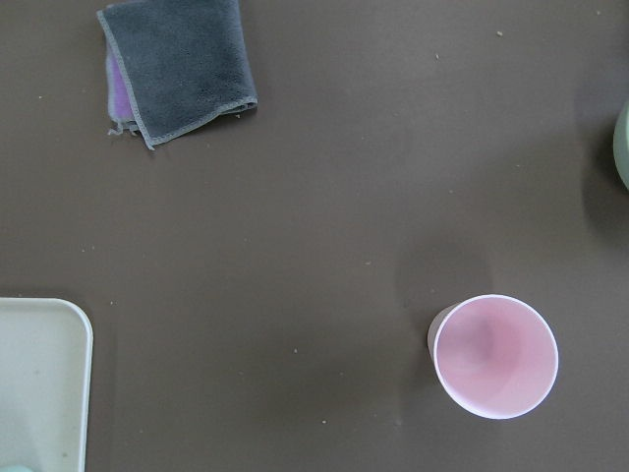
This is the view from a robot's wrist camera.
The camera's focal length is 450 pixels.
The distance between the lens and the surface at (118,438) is 37.7 cm.
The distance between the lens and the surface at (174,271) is 38.9 cm.
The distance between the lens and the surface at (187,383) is 37.8 cm.
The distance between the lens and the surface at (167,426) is 37.5 cm.
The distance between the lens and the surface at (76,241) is 39.8 cm.
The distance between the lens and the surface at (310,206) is 38.7 cm.
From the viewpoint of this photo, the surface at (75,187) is 40.4 cm away.
